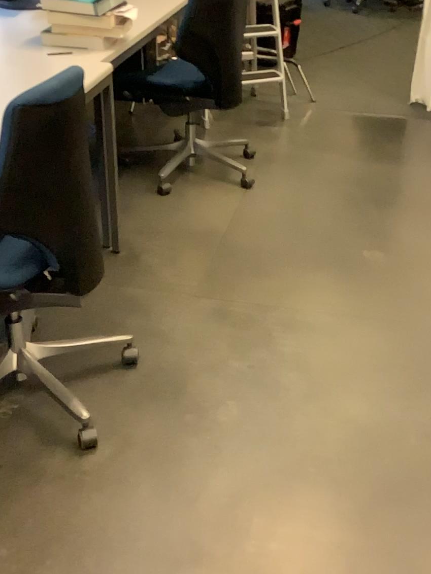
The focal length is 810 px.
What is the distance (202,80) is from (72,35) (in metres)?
0.72

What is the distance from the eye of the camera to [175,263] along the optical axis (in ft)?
10.1

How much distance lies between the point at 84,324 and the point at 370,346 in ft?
3.07

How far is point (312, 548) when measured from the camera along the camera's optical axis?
1.86 meters

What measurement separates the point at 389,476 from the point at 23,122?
4.11 ft

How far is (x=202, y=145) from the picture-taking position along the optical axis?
421 cm

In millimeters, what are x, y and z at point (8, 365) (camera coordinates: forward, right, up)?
(2389, -602, -229)

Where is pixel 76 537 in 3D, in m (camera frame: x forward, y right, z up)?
(1.90, -0.32, -0.58)

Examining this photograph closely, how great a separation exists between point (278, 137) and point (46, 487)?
276 cm

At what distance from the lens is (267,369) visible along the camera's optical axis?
97.8 inches

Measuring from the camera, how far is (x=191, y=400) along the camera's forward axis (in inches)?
92.5

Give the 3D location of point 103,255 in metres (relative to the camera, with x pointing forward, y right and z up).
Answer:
(3.07, -0.42, 0.12)

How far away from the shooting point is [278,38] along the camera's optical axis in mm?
4890

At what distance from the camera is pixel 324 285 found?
2.94 meters

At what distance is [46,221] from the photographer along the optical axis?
198cm

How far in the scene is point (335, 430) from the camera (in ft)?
7.33
